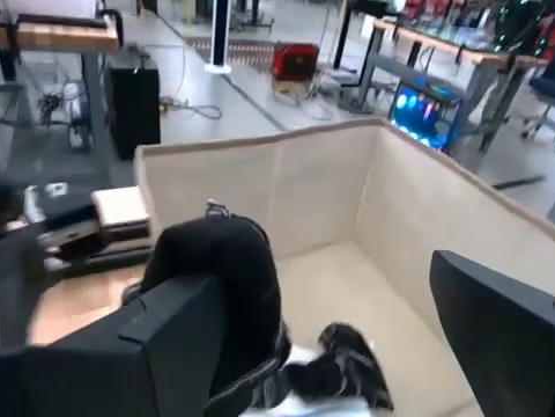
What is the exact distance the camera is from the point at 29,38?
4.352 ft

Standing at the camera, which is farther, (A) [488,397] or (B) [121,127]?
(B) [121,127]

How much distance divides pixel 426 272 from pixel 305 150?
0.195 m

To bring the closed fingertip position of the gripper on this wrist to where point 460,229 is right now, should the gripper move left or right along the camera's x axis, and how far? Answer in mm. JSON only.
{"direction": "right", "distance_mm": 168}

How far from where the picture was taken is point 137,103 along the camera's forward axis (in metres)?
2.018

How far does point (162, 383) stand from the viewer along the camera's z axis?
0.068m

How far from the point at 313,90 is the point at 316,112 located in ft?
1.415

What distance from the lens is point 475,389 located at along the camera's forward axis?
0.083m

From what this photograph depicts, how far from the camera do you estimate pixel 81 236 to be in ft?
0.841

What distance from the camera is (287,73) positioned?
3.275 metres

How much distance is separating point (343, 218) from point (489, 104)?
303.9 cm

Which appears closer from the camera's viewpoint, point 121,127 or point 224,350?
point 224,350

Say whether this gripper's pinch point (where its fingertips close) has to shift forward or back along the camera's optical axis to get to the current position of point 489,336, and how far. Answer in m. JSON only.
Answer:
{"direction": "back", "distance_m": 0.031}

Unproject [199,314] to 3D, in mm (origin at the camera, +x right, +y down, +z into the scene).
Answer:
(-17, 24, 84)

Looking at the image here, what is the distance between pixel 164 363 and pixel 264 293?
3.8 centimetres

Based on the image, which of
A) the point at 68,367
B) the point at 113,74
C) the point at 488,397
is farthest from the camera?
the point at 113,74

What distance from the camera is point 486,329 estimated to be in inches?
3.09

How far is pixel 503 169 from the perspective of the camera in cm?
277.9

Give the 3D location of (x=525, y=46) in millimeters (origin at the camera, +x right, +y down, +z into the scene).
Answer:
(1891, -1229, 2746)

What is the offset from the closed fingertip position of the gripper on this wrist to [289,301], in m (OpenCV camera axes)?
(0.000, 0.093, 0.341)

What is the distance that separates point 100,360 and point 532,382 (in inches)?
2.86

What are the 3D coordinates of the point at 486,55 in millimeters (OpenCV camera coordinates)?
(1434, -1051, 2489)

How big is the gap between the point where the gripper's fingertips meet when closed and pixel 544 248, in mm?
277

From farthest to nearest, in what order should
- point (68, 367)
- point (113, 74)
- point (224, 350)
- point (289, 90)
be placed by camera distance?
point (289, 90) → point (113, 74) → point (224, 350) → point (68, 367)

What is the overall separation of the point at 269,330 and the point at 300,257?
15.75 inches

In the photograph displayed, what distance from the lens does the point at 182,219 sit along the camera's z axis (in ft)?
1.282
